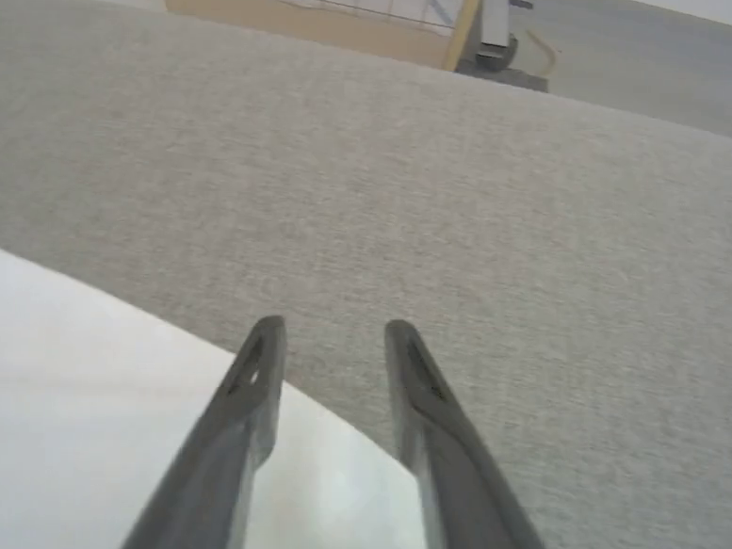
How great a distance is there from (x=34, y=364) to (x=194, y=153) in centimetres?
9.3

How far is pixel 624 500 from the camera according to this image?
0.429ft

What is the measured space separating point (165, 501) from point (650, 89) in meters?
1.011

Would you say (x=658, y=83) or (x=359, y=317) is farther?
(x=658, y=83)

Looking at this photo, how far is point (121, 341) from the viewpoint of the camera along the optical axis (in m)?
0.128

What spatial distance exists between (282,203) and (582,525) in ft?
0.435

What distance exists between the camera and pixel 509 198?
184 mm

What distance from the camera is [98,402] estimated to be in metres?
0.119

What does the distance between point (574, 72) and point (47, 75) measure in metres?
0.866

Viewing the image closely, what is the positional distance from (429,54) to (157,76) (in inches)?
24.39

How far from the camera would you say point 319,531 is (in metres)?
0.112

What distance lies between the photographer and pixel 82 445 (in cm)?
11.3

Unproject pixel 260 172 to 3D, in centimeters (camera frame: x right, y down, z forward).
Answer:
(-4.0, -3.8, 17.2)

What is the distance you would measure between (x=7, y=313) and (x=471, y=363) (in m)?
0.140

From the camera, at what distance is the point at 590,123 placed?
0.716 ft

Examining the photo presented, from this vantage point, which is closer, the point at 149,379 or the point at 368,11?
the point at 149,379

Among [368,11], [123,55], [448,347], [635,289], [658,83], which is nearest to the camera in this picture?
[448,347]

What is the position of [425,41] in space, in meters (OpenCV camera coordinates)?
(0.088, -0.351, 0.718)

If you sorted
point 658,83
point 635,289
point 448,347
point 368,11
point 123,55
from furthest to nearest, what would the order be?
1. point 658,83
2. point 368,11
3. point 123,55
4. point 635,289
5. point 448,347

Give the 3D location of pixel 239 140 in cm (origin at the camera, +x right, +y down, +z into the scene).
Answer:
(-5.0, -5.3, 17.9)

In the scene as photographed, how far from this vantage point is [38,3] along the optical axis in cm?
21.4

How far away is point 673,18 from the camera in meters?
0.817

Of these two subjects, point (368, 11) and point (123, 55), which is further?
point (368, 11)
